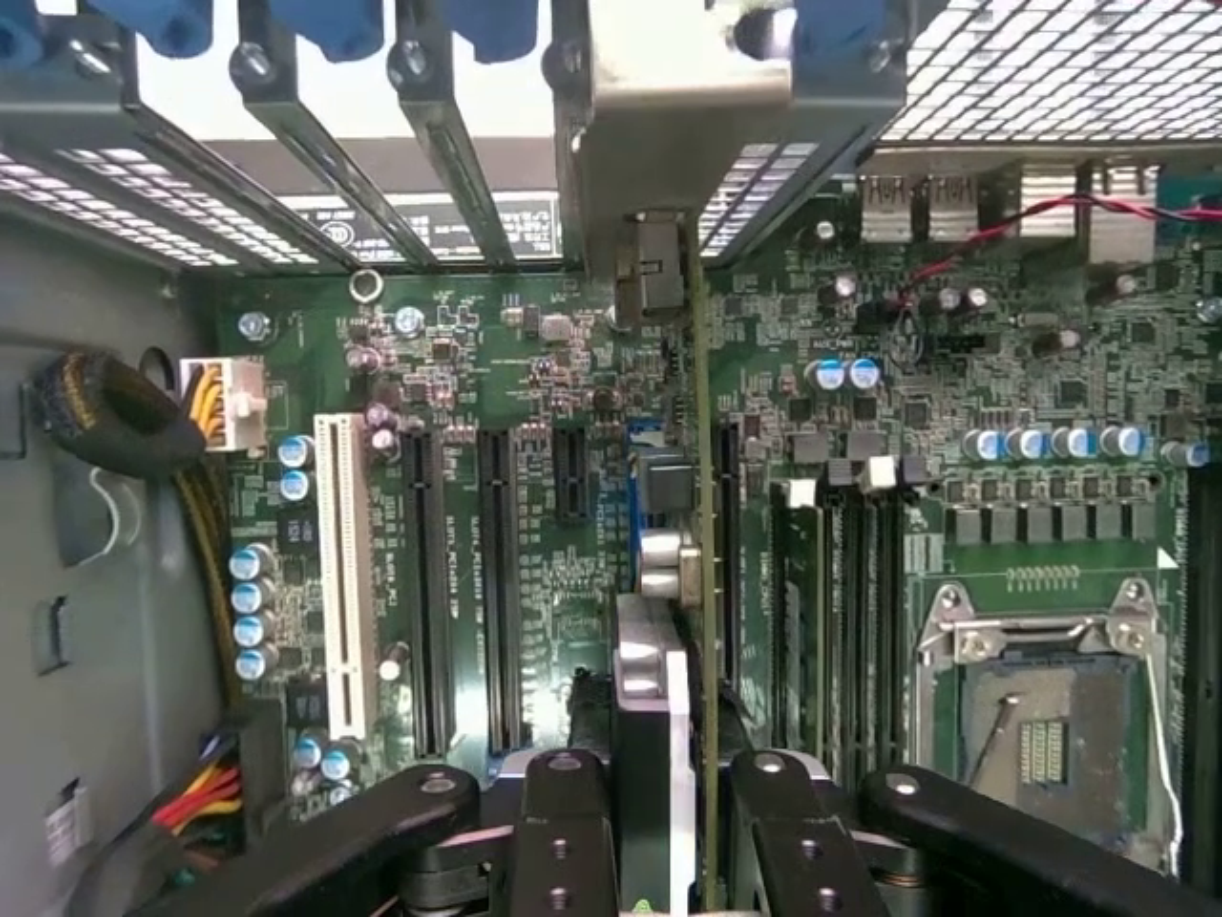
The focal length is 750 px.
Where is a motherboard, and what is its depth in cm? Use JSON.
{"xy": [957, 453], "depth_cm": 21.4}
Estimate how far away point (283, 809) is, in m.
0.201
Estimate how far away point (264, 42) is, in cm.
9.4
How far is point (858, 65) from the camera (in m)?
0.098
